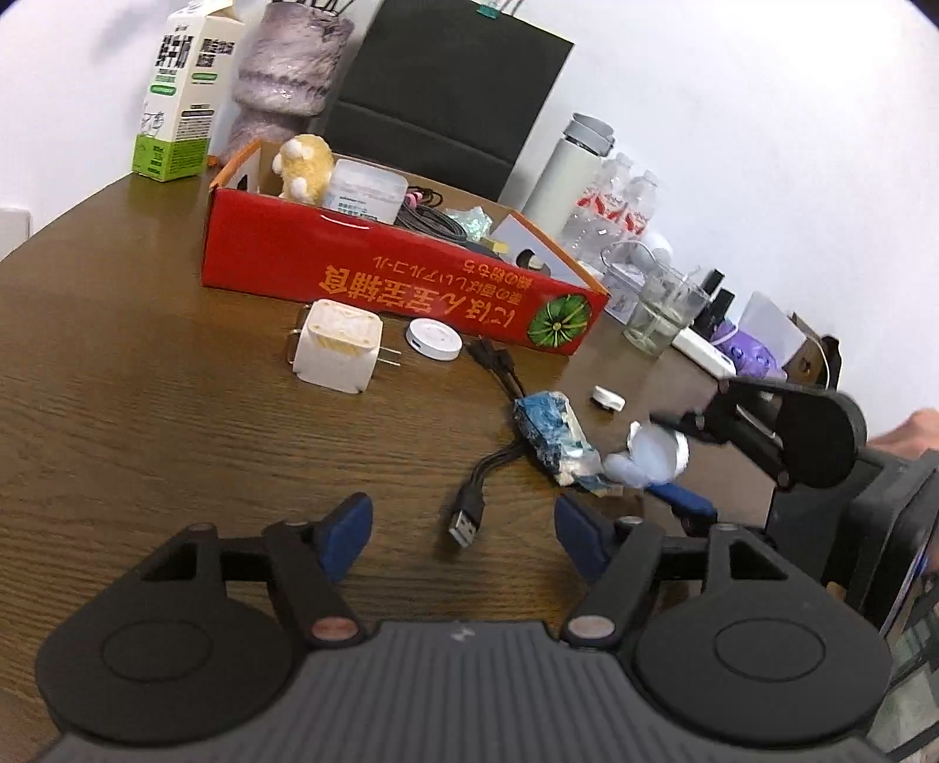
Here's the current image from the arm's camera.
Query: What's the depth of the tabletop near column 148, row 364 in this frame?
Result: 19 centimeters
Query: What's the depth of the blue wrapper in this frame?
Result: 25 centimeters
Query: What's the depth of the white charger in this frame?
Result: 22 centimeters
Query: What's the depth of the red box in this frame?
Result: 28 centimeters
